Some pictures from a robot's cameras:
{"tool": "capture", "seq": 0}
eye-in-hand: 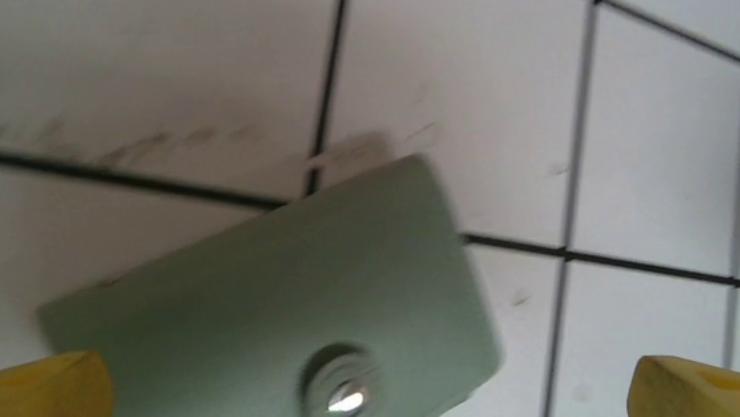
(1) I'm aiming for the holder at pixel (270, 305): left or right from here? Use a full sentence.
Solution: Compared with the jaws, the holder at pixel (270, 305) is off to the left.
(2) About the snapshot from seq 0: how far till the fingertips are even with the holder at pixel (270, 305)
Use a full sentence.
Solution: Measured along the approach axis, the fingertips are short of the holder at pixel (270, 305) by 35 millimetres.
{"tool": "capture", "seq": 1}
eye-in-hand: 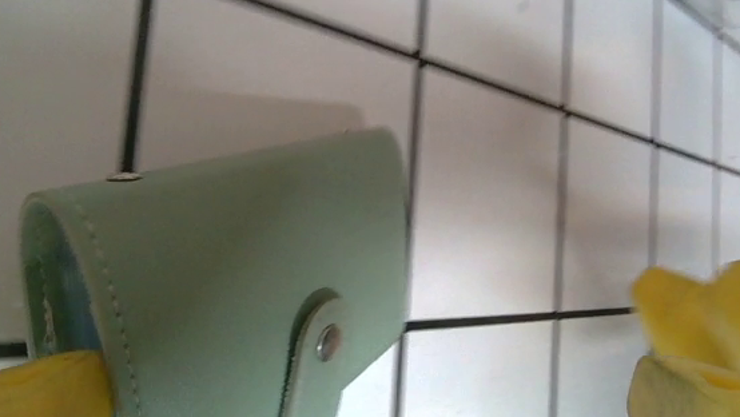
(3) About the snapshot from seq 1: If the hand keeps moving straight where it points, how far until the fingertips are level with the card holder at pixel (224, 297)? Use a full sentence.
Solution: The along-axis distance from the fingertips to the card holder at pixel (224, 297) works out to 19 millimetres.
